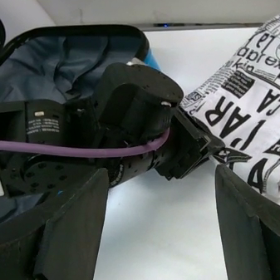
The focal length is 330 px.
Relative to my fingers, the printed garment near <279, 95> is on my right.
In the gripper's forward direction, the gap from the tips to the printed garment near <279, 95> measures 25 centimetres.
